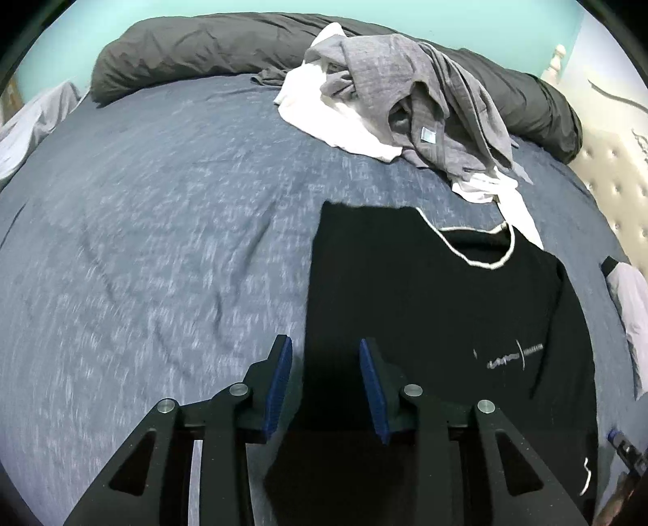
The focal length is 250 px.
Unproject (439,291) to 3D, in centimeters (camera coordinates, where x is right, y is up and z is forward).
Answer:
(10.2, -1.4, 20.6)

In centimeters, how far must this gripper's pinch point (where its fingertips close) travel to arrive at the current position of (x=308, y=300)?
6.6

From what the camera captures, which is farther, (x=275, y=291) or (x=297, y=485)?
(x=275, y=291)

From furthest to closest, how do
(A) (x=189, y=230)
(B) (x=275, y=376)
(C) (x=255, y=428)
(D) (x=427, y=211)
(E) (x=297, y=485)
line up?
(D) (x=427, y=211) > (A) (x=189, y=230) > (E) (x=297, y=485) > (B) (x=275, y=376) > (C) (x=255, y=428)

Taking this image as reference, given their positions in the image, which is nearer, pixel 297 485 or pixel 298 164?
pixel 297 485

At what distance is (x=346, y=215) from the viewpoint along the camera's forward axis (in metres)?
0.223

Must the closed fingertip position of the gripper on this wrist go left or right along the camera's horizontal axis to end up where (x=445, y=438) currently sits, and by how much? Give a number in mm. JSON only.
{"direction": "right", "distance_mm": 33}

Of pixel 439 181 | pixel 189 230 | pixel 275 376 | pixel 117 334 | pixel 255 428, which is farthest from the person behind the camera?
pixel 439 181

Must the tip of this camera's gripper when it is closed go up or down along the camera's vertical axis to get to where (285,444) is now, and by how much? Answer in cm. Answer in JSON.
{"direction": "down", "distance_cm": 7.7}

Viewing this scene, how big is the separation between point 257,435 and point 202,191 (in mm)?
249

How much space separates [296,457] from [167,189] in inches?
11.40

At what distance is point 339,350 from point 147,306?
16.0 cm

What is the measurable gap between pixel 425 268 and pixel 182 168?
0.977 feet

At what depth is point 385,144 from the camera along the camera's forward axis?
32.2 centimetres

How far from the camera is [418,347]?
181mm

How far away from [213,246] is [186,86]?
0.528 m

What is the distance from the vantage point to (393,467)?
0.441 ft

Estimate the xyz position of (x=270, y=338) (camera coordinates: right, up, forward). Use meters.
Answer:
(-0.040, -0.045, 0.175)

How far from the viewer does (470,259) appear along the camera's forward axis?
0.760 ft

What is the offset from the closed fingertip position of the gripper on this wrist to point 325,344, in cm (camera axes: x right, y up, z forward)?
(0.1, -1.5, 4.5)

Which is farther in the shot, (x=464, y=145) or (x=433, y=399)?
(x=464, y=145)

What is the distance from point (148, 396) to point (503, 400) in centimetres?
29.8

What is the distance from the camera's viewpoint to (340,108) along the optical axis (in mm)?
320

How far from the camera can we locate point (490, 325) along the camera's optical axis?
201mm

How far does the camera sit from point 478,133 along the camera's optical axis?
294 mm

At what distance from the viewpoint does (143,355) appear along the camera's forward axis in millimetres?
148

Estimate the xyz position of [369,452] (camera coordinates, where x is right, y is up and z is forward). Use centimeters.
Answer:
(3.1, -12.3, 13.9)
